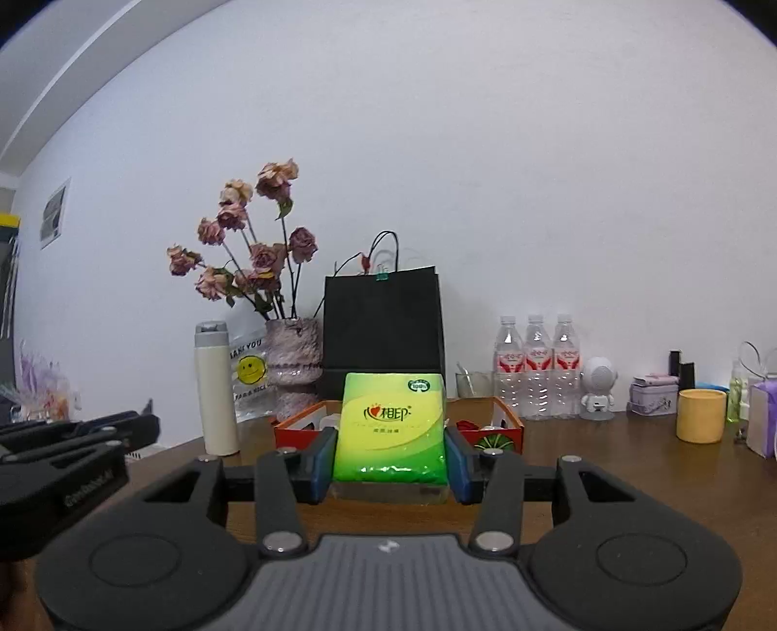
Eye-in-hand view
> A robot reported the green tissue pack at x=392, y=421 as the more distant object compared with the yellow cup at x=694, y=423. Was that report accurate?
No.
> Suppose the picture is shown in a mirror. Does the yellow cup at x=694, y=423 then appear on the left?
Yes.
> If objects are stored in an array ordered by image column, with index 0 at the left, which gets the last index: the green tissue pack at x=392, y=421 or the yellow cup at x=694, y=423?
The yellow cup.
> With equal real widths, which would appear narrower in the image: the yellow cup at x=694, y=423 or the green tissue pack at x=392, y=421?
The yellow cup.
